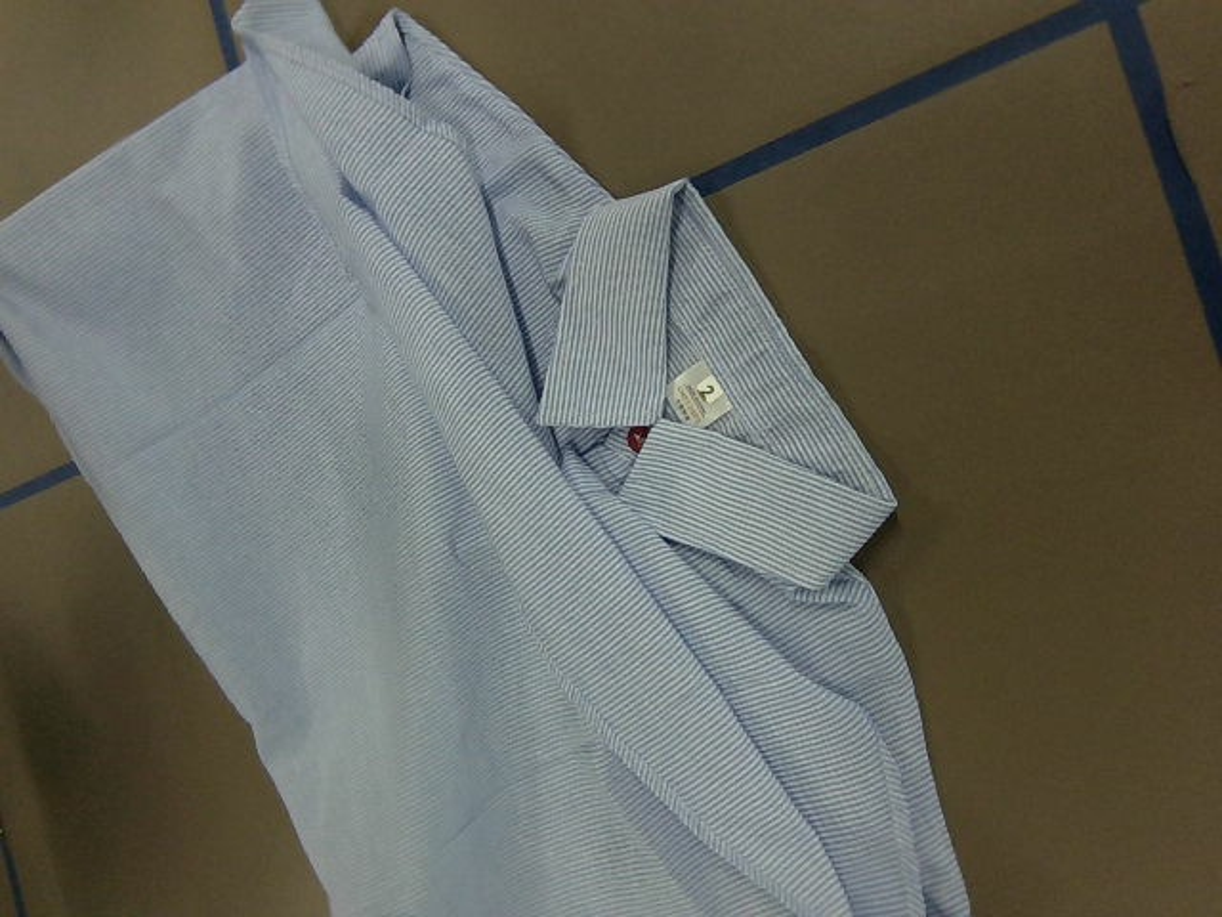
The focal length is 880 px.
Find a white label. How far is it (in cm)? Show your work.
Position in the image: (697, 400)
Edges: (682, 375), (713, 421)
Size in the image = sqrt((713 - 682)^2 + (421 - 375)^2) = 55 px
Actual size: about 2.4 cm
Distance from the camera = focal length * actual size / size in the image = 880 * 2.4 / 55 = 38.4 cm
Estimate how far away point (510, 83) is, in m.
0.41
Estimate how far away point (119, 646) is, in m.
0.55
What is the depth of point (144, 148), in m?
0.51
